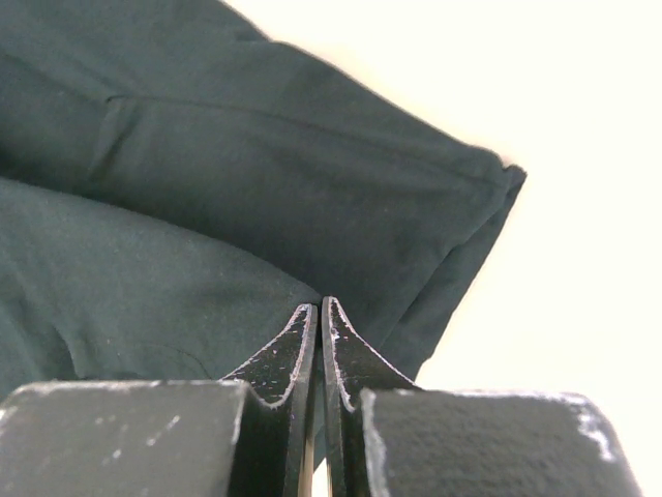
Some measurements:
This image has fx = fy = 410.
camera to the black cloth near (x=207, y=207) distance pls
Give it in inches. about 10.1 in
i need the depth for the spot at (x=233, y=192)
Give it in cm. about 25.7 cm
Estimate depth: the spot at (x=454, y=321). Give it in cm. about 26.8 cm
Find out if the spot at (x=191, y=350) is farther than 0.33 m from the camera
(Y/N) N
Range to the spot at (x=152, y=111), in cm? about 25.3 cm
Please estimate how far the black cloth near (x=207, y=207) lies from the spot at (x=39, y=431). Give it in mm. about 236 mm
